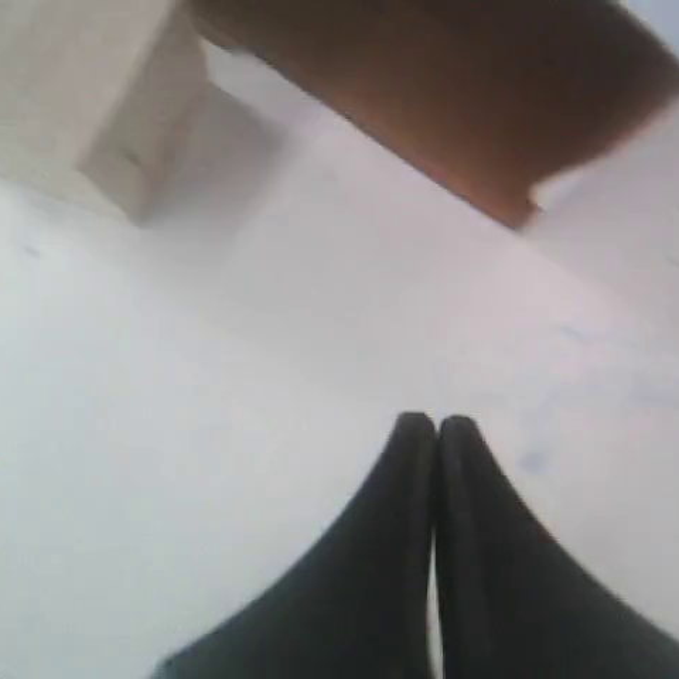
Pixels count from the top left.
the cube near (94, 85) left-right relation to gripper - Left.
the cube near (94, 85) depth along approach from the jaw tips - 10.4 cm.
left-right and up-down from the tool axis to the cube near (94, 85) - Left 9.7 cm / up 6.4 cm.
